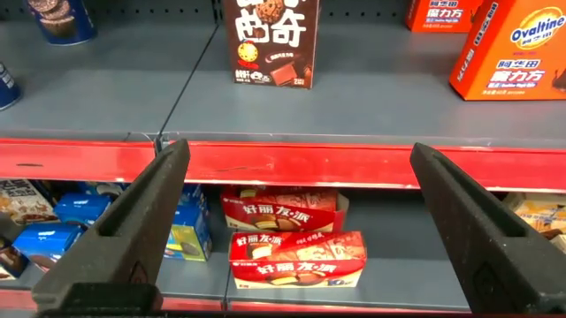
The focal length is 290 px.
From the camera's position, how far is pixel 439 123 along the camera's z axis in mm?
283

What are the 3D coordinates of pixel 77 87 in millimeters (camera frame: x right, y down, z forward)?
(-249, -87, 343)

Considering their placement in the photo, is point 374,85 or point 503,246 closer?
point 503,246

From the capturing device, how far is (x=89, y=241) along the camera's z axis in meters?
0.071

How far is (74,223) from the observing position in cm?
50.8

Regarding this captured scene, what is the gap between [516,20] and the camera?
0.252m

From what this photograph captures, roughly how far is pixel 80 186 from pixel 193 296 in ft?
1.005

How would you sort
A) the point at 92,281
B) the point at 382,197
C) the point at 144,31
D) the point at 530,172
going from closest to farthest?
the point at 92,281 < the point at 530,172 < the point at 144,31 < the point at 382,197

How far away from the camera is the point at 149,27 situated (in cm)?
46.2

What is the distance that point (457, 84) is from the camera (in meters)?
0.311

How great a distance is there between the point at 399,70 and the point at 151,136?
29.4cm

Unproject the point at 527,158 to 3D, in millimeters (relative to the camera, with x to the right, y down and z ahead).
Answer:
(223, -2, 263)

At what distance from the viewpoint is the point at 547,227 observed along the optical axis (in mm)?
560

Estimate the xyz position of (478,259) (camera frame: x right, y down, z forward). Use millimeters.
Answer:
(55, 28, 81)

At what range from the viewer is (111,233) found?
0.249ft

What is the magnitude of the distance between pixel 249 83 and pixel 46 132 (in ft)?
0.698

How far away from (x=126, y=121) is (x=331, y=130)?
0.678ft

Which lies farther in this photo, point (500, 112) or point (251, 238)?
point (251, 238)

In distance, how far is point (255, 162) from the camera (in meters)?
0.276

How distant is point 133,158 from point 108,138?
3.2 cm

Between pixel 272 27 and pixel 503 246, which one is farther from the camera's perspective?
pixel 272 27

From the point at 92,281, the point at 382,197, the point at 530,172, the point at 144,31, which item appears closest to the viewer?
the point at 92,281
